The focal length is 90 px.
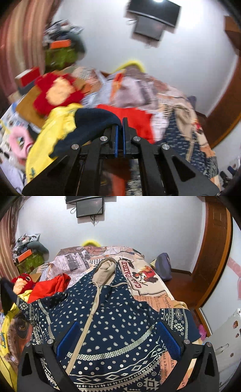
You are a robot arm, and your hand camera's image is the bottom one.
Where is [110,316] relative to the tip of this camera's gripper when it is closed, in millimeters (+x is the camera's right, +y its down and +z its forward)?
(-25, 29, 156)

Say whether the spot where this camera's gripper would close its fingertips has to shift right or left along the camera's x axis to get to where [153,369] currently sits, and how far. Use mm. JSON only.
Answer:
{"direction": "right", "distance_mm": 82}

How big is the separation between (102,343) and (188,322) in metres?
0.303

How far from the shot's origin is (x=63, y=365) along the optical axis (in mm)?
139

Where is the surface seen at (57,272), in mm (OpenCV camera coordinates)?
(-394, -154, 508)

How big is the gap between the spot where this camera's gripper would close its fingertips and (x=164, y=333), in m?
0.066

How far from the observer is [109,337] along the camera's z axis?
8.92 inches

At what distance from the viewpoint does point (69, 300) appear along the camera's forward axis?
0.327 meters

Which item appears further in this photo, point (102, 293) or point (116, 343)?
point (102, 293)

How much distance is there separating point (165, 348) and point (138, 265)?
0.520 metres

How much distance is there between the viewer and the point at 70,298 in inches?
13.07

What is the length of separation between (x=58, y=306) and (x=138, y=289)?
1.136 ft

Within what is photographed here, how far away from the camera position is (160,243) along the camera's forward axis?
1.255 meters

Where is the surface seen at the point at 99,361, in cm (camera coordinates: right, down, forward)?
(-4.0, 14.7, 16.7)

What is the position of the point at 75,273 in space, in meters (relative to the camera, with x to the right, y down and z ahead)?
(-0.282, -0.148, 0.556)

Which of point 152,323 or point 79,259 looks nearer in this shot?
point 152,323

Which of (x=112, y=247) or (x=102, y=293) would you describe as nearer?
(x=102, y=293)

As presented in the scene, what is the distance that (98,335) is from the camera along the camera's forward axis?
0.749 feet

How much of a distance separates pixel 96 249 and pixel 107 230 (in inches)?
28.57

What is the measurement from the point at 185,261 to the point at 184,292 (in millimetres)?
783

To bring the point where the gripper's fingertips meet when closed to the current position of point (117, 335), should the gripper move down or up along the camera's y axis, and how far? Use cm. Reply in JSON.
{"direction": "down", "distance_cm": 7.0}

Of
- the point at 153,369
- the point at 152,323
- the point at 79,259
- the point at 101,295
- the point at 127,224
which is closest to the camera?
the point at 153,369

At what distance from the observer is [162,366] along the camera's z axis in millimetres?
172

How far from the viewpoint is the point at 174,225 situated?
100.0 cm

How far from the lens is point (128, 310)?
30.8 cm

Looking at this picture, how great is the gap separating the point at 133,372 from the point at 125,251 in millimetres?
735

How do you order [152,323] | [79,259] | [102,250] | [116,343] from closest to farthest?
[116,343] → [152,323] → [79,259] → [102,250]
